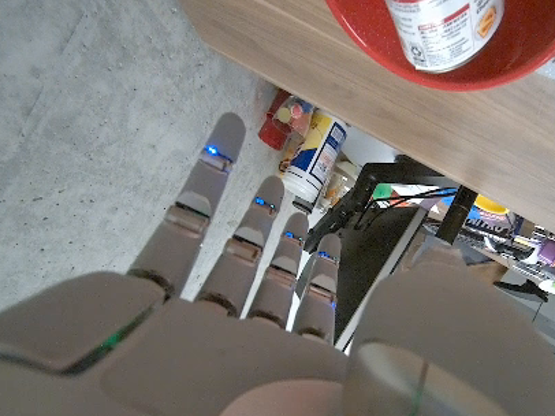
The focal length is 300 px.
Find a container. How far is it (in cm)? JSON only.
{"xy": [306, 174], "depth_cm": 79.6}
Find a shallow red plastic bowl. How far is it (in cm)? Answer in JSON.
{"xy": [540, 23], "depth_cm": 17.7}
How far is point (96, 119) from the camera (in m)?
0.42
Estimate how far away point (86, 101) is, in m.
0.40
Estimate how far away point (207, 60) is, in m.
0.57
